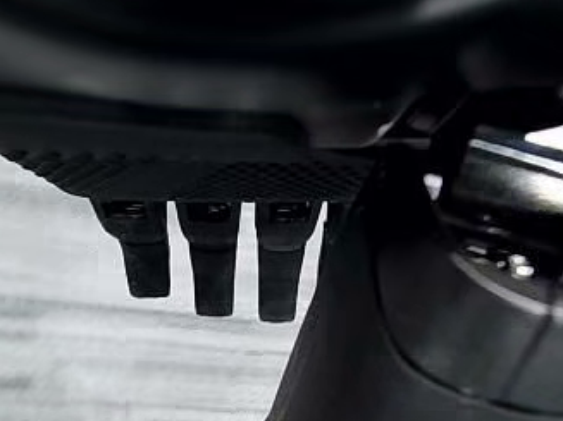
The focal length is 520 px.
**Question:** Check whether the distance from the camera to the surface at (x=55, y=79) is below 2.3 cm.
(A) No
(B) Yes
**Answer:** (A)

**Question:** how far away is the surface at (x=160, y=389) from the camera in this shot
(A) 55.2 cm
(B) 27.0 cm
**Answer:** (A)

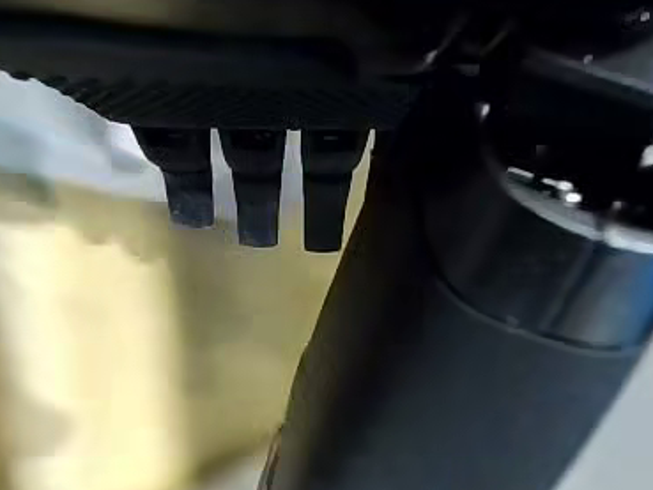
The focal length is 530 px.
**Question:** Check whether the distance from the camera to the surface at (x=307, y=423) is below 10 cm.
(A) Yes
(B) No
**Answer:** (A)

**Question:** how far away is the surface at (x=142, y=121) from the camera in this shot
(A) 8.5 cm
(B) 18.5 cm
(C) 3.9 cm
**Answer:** (A)

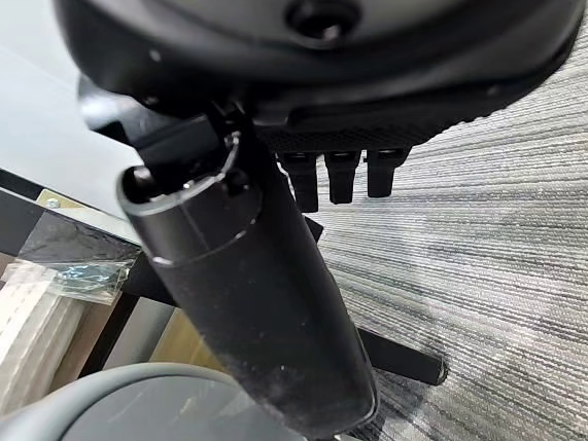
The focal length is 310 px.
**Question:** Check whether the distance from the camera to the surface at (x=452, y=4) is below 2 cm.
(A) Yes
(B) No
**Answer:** (B)

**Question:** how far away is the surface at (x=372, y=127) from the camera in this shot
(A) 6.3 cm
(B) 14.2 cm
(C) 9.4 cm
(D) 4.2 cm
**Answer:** (A)

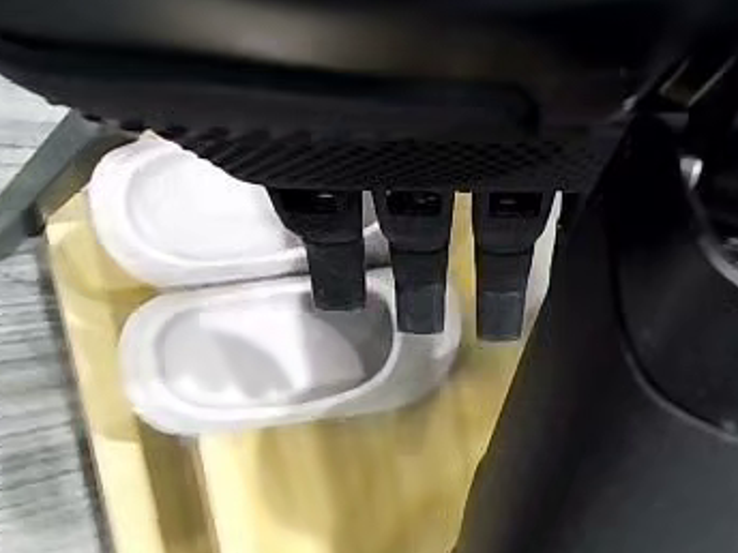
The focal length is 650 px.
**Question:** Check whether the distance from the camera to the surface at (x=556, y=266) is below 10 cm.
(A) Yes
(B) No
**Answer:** (A)

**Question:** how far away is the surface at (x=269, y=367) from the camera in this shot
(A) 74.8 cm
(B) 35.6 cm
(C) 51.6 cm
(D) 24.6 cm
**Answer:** (B)

